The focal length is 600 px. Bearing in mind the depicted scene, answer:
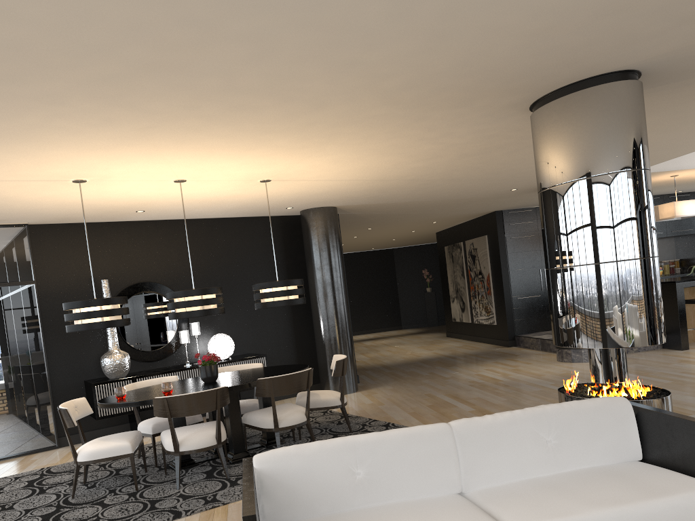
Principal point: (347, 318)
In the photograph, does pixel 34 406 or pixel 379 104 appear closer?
pixel 379 104

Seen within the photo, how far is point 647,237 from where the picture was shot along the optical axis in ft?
13.2

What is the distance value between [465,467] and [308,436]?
365cm

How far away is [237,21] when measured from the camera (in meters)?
2.65

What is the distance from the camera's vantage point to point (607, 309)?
13.5ft

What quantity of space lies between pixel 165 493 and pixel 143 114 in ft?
9.76

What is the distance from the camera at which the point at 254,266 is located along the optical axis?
8738 millimetres

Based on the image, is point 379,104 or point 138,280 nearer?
point 379,104

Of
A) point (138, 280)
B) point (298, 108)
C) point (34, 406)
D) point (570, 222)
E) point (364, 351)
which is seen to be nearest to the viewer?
point (298, 108)

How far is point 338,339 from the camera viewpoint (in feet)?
28.5

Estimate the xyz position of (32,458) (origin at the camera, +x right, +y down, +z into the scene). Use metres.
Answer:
(-3.63, 1.62, 6.91)

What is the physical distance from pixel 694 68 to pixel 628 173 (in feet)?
2.97

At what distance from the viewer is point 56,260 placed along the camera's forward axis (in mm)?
7360

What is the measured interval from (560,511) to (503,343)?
10084 mm

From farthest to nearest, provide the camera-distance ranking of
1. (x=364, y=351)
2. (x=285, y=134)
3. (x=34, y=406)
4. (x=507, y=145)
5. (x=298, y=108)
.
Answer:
(x=364, y=351)
(x=34, y=406)
(x=507, y=145)
(x=285, y=134)
(x=298, y=108)

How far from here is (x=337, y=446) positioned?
281cm

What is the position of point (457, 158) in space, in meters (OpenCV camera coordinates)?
(1.14, -1.66, 6.24)

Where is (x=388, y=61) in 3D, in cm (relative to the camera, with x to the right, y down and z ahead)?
(23, -142, 332)

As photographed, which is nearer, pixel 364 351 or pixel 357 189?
pixel 357 189

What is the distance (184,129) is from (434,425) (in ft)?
8.85

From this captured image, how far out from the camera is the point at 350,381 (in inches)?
345

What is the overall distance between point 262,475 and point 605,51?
10.2 ft

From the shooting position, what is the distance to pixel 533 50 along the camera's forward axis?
3416mm
